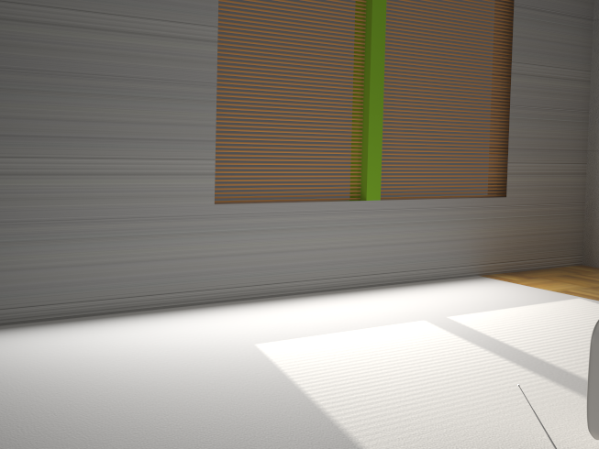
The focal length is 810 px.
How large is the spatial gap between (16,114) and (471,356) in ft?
9.41

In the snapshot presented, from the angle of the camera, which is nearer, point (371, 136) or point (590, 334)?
point (590, 334)

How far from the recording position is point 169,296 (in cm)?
531

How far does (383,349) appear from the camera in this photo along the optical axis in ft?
14.3

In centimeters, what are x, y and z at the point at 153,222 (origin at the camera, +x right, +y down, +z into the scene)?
(-92, -2, 520)

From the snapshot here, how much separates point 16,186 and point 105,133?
60 centimetres

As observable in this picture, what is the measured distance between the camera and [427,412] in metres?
3.35

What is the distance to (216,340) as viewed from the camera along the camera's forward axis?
450 centimetres

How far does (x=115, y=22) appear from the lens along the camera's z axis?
16.2 feet

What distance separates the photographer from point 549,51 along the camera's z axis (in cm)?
705

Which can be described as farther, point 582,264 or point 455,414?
point 582,264

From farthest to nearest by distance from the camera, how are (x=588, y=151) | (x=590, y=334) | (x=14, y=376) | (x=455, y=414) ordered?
(x=588, y=151), (x=590, y=334), (x=14, y=376), (x=455, y=414)

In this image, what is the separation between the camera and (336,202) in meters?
5.96

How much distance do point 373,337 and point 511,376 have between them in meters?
0.95

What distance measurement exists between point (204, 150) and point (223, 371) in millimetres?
1874

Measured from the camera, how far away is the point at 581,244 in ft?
24.7

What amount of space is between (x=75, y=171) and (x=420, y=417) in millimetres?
2664

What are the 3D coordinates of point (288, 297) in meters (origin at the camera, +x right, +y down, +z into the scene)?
(-0.07, 0.51, 5.75)

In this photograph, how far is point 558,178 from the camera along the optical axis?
7.28 metres

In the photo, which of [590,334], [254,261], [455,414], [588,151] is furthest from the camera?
[588,151]

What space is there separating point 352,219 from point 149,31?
2.03 meters

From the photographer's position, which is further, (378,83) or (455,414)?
(378,83)

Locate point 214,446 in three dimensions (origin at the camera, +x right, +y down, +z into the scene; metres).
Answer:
(-0.30, 0.79, 2.97)
